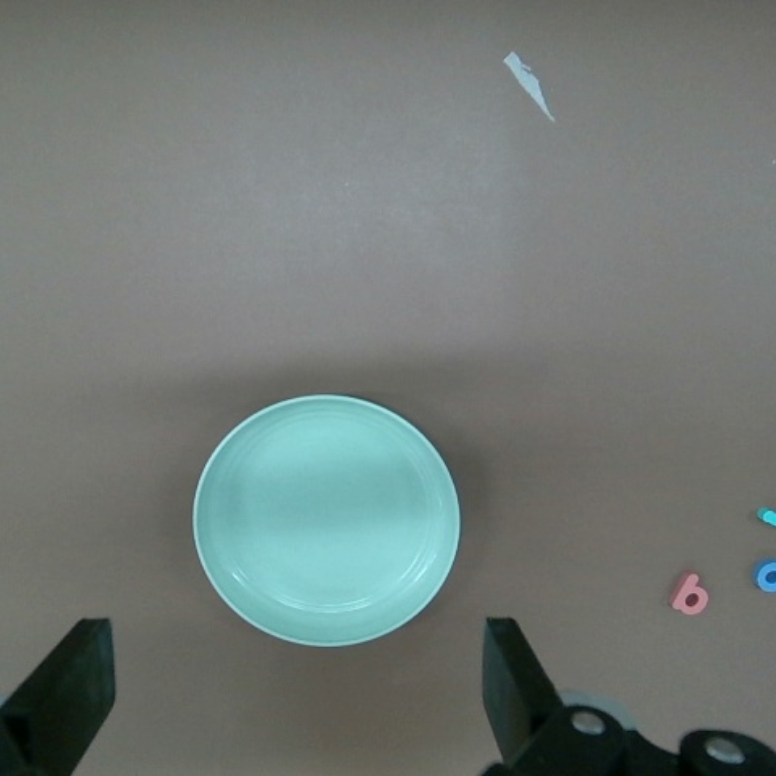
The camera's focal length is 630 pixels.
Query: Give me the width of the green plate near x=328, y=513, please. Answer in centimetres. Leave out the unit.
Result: 19.7
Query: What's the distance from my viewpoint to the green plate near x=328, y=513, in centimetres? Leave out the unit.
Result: 48.5
